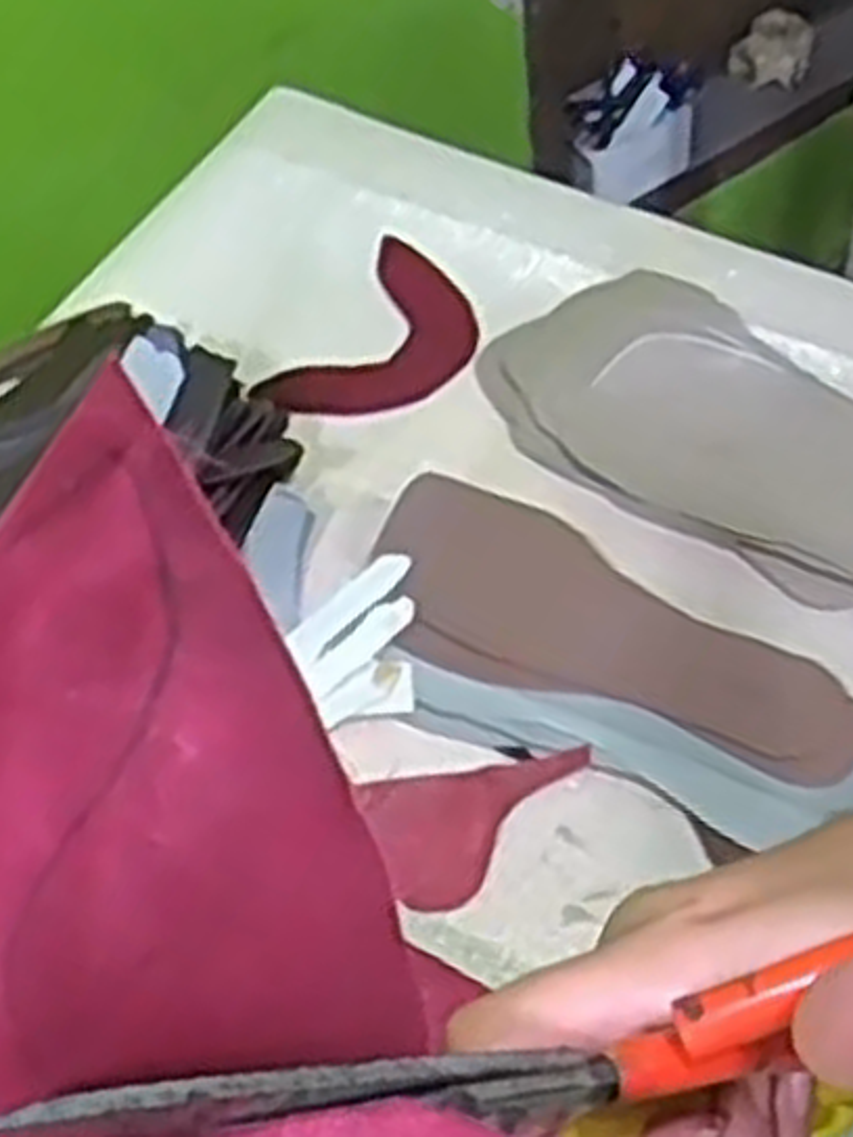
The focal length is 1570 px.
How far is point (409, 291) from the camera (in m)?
0.867
